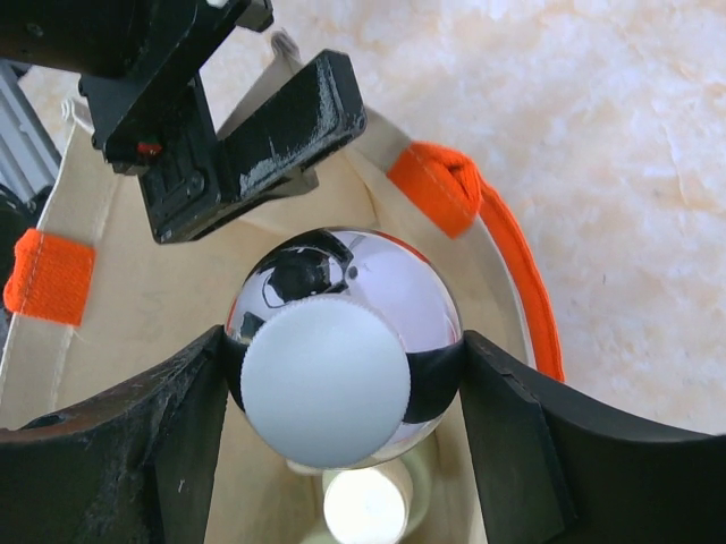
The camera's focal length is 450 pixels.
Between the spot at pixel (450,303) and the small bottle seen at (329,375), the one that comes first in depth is the small bottle seen at (329,375).
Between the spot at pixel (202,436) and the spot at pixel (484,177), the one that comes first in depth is the spot at pixel (202,436).
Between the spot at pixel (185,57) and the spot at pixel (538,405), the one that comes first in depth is the spot at pixel (538,405).
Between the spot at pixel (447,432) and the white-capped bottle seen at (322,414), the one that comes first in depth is the white-capped bottle seen at (322,414).
